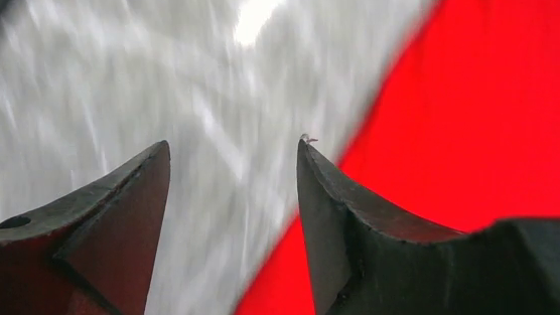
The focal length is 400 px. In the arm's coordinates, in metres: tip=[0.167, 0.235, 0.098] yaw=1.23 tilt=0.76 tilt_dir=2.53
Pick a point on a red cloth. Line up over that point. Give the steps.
Red cloth: pixel (457, 140)
Where the gripper would land: (201, 112)
Gap right in the picture: about 0.181 m
Gap up in the picture: about -0.028 m
Picture right, in the arm's axes = (cos(yaw), sin(yaw)) = (cos(1.23), sin(1.23)) = (0.334, 0.942)
Picture up, in the arm's axes = (-sin(yaw), cos(yaw)) = (-0.942, 0.334)
Move = gap right * picture right + gap up * picture up = 0.181 * (0.334, 0.942) + (-0.028) * (-0.942, 0.334) = (0.087, 0.161) m
Goal = tip + move = (0.167, 0.235) + (0.087, 0.161) = (0.254, 0.396) m
Length of the move = sqrt(0.087^2 + 0.161^2) = 0.183 m
Lined up before the move (within 0.02 m)? 0.183 >= 0.02, so no
